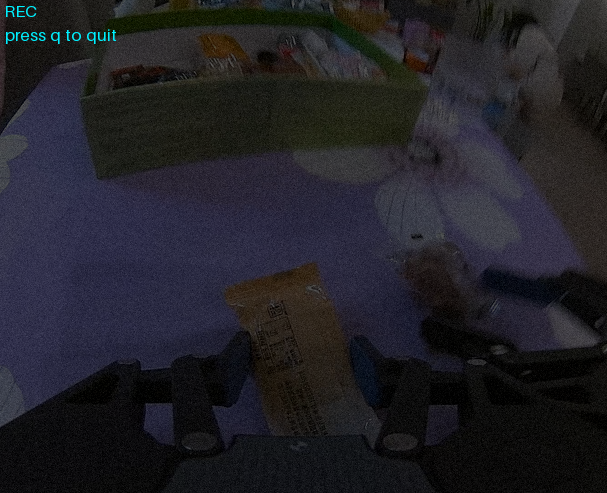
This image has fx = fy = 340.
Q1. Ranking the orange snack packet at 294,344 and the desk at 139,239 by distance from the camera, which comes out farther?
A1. desk

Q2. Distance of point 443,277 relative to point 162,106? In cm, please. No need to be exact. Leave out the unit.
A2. 20

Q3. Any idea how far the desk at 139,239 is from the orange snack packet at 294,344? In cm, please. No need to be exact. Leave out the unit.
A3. 12

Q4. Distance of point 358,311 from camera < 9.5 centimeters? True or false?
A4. False

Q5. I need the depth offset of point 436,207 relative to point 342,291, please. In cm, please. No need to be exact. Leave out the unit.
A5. 7

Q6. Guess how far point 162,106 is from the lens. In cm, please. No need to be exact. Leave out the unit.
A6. 19

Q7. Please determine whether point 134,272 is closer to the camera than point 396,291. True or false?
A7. True

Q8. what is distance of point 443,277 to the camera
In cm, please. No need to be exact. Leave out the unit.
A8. 18

